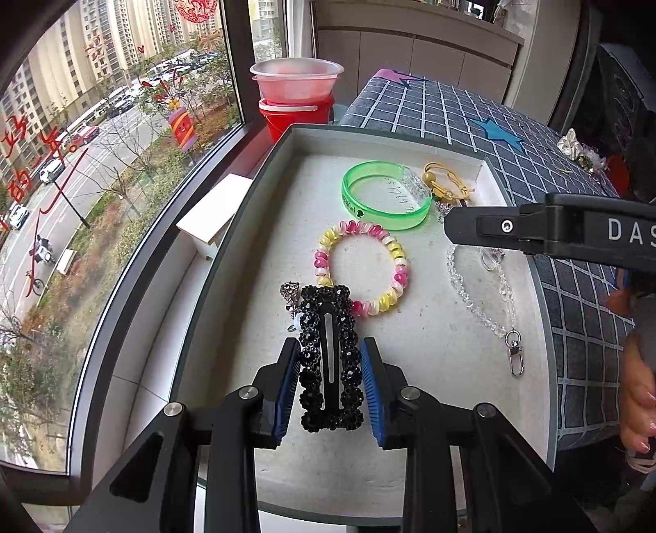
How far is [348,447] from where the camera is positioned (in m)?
0.113

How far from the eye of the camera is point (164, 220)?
69.9 centimetres

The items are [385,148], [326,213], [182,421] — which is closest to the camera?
[182,421]

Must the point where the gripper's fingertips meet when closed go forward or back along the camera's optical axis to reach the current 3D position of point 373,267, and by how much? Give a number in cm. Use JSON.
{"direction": "forward", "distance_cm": 3.7}

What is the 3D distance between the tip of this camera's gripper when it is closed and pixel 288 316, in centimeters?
3.6

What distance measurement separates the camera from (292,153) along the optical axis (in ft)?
0.746

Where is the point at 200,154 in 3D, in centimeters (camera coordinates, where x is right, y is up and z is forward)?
(-52.2, 50.2, 82.1)

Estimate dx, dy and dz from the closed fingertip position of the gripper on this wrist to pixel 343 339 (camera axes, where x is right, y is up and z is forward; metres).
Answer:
(0.006, 0.006, -0.010)

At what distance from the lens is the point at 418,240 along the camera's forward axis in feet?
0.592

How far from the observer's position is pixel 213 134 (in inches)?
33.54

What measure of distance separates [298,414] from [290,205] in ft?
0.511

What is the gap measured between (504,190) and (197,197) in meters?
0.907

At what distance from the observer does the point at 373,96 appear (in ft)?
1.121

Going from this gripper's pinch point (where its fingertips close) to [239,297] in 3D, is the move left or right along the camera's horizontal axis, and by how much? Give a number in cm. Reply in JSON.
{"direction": "left", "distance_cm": 5.9}

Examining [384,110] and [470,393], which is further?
[384,110]

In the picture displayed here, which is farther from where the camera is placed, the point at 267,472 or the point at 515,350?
the point at 515,350

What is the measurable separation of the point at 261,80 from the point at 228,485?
108.8 cm

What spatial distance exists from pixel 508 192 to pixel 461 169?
0.235 feet

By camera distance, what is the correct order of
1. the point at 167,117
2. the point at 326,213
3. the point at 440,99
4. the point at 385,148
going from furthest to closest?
the point at 167,117 > the point at 440,99 > the point at 385,148 > the point at 326,213

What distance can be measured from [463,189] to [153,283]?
830mm

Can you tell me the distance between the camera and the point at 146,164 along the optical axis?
0.576m

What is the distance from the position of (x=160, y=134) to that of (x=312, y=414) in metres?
0.904

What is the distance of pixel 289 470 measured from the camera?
0.106 meters

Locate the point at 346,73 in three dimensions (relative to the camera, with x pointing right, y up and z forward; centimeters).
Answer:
(8.6, 119.2, 109.6)

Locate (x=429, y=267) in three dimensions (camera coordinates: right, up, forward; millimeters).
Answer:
(69, 9, 168)

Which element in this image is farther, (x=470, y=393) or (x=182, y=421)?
(x=470, y=393)

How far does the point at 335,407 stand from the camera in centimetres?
10.7
